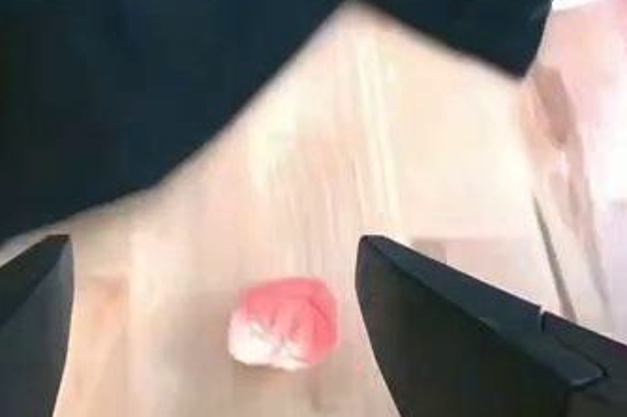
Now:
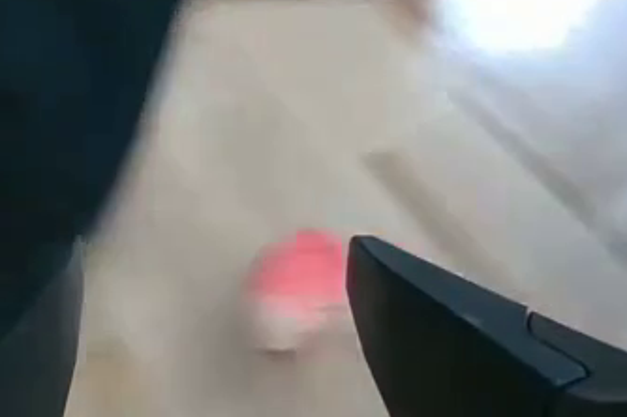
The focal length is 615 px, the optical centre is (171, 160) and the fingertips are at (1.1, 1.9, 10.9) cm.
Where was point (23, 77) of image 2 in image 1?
[154, 28]
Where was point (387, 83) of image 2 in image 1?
[480, 178]
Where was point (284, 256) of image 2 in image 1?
[280, 296]
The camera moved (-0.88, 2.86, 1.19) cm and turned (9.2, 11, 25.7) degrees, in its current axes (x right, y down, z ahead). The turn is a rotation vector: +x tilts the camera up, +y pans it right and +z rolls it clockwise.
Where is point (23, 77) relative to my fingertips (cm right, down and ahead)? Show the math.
Match in image 1: (154, 28)
Lens distortion: small
Without the rotation = (154, 28) rotated by (-9.2, -11, -25.7) degrees = (4, 170)
Shift in y = 170 - 77 = 93 px
Pixels from centre = 170 - 160 = 10 px
Depth = (focal length · move down - pixels from centre · move ahead) / shift = (615 · 2.86 - 10 · 1.19) / 93 = (1758.9 - 11.9) / 93 = 1747 / 93 = 18.8 cm
Right of the camera = (x - centre x) · depth / focal length = (23 - 171) · 18.8 / 615 = -4.5 cm
Down from the camera = (y - centre y) · depth / focal length = (77 - 160) · 18.8 / 615 = -2.5 cm
From the fingertips = (right, down, depth) - fingertips = (-4.5, -2.5, 18.8) - (1.1, 1.9, 10.9) = (-5.6, -4.4, 7.9) cm
Between the fingers? no
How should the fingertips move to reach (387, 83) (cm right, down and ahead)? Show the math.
Match in image 1: (480, 178)
Lens distortion: small
Without the rotation = (480, 178) rotated by (-9.2, -11, -25.7) degrees = (347, 168)
Shift in y = 168 - 83 = 85 px
Pixels from centre = 168 - 160 = 8 px
Depth = (focal length · move down - pixels from centre · move ahead) / shift = (615 · 2.86 - 8 · 1.19) / 85 = (1758.9 - 9.52) / 85 = 1749.38 / 85 = 20.6 cm
Right of the camera = (x - centre x) · depth / focal length = (387 - 171) · 20.6 / 615 = 7.2 cm
Down from the camera = (y - centre y) · depth / focal length = (83 - 160) · 20.6 / 615 = -2.6 cm
From the fingertips = (right, down, depth) - fingertips = (7.2, -2.6, 20.6) - (1.1, 1.9, 10.9) = (6.1, -4.5, 9.7) cm
Between the fingers? no
